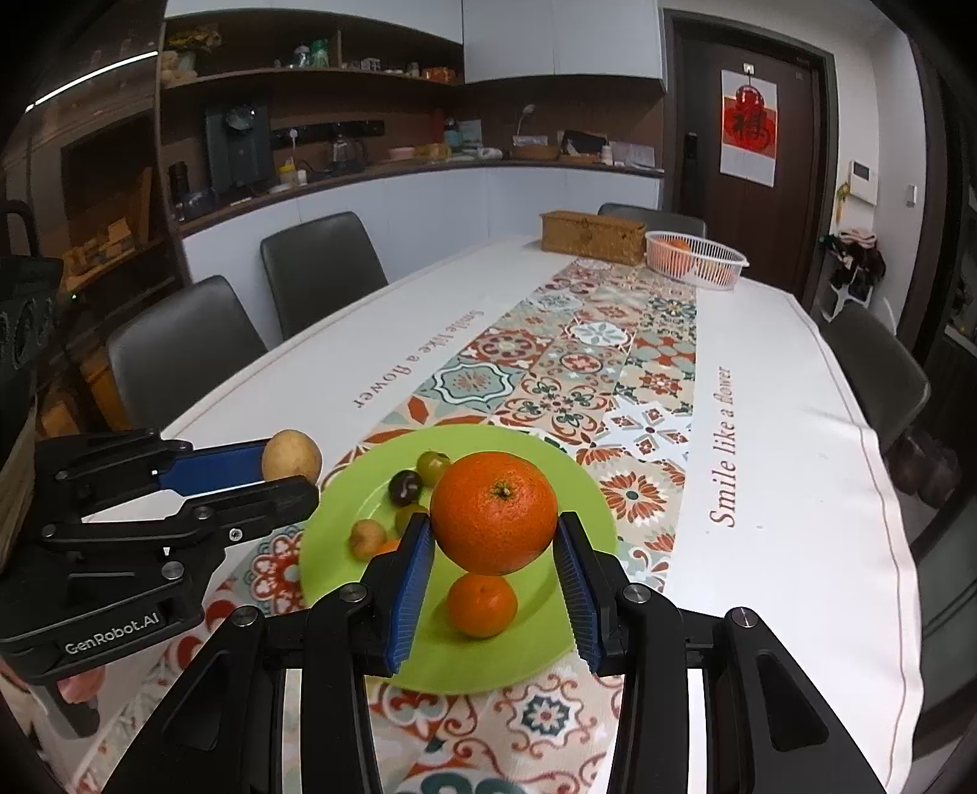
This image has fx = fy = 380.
Is the orange at [493, 506] narrow enough to fit between fingers with a 2.4 cm opening? Reply YES or NO. NO
Relative to the wooden box at [605, 238], which way is the tan round fruit at [290, 453] in the photo: right or left? left
In the picture, would the orange at [493, 506] be moved right or left to get to the tan round fruit at [290, 453]? left
i need to know: does the wooden box at [605, 238] go farther from the camera or closer to the camera when it's moved to the tan round fruit at [290, 453]? closer
Compared to the tan round fruit at [290, 453], is the green plate at [446, 662] more to the left or to the right in this photo? right
